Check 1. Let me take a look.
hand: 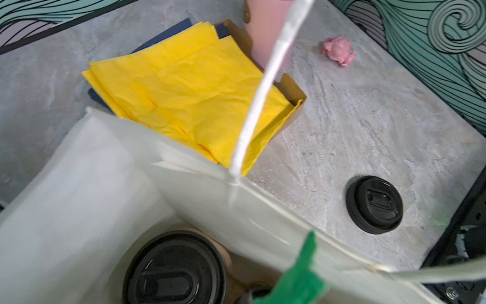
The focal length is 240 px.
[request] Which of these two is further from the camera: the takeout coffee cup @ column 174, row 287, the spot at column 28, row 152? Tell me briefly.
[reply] The spot at column 28, row 152, by depth.
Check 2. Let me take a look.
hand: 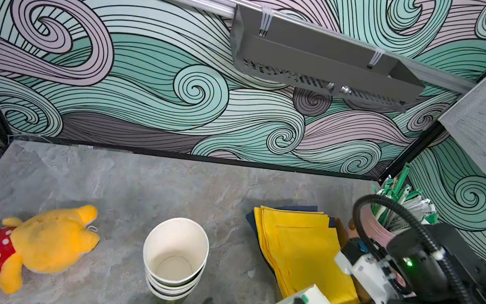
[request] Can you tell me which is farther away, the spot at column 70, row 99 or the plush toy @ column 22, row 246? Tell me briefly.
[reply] That would be the spot at column 70, row 99.
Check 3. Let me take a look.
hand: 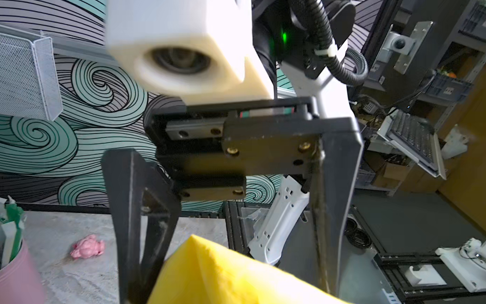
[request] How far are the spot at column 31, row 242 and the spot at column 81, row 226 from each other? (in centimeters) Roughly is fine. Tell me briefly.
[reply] Just about 10cm.
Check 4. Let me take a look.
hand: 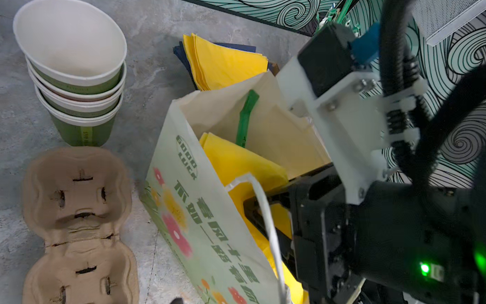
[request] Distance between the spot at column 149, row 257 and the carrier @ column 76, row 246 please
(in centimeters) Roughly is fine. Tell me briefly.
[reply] About 11cm, straight-line.
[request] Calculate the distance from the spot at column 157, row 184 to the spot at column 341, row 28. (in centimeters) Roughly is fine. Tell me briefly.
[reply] Roughly 23cm in a straight line.
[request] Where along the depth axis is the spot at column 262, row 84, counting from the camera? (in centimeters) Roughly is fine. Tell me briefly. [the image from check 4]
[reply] The camera is 25cm from the spot at column 262, row 84.
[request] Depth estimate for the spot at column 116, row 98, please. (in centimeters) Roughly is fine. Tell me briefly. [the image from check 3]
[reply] The spot at column 116, row 98 sits about 63cm away.
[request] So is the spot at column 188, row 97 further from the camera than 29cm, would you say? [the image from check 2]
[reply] Yes.
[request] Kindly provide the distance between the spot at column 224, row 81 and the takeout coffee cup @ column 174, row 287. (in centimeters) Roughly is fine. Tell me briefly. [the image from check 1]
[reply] Estimated: 31cm.
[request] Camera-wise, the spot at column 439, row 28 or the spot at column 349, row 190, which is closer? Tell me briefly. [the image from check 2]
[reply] That's the spot at column 439, row 28.
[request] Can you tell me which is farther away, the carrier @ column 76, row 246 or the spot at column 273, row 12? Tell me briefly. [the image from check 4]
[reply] The spot at column 273, row 12, I'd say.
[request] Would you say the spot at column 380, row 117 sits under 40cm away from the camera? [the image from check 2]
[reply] No.
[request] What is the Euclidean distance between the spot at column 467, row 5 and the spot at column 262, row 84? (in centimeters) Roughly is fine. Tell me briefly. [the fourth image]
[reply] About 61cm, straight-line.
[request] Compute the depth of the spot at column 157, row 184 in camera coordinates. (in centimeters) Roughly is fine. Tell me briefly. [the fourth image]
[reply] 28cm from the camera.
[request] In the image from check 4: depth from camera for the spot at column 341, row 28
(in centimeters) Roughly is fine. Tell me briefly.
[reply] Around 13cm.
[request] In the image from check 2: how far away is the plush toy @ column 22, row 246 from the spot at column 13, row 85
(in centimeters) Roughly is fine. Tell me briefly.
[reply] The distance is about 35cm.
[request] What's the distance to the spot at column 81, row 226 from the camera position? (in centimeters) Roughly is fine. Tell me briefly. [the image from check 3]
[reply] Somewhere near 65cm.
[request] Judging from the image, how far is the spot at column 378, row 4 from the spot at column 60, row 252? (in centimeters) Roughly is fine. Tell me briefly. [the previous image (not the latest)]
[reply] Approximately 97cm.
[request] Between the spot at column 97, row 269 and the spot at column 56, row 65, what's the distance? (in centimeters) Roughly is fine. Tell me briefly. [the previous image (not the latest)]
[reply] It's about 45cm.
